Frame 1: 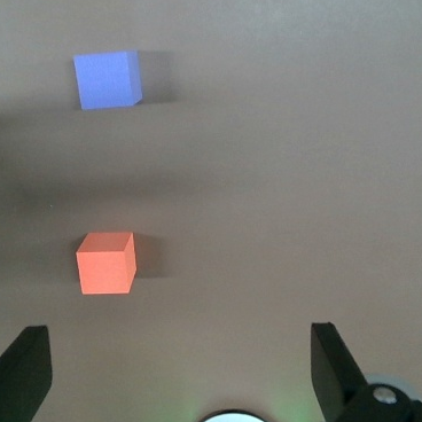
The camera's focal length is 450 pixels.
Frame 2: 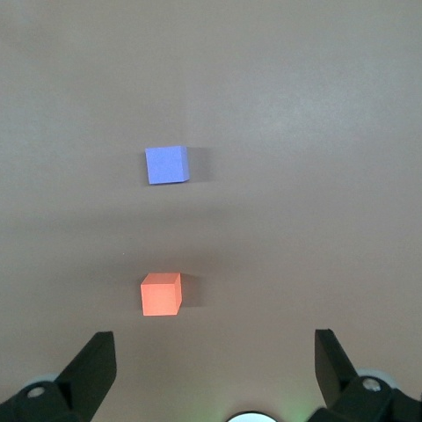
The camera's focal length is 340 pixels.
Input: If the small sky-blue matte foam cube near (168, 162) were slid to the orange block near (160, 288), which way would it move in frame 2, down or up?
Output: down
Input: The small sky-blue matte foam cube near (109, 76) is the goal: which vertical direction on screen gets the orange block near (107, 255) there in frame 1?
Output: up
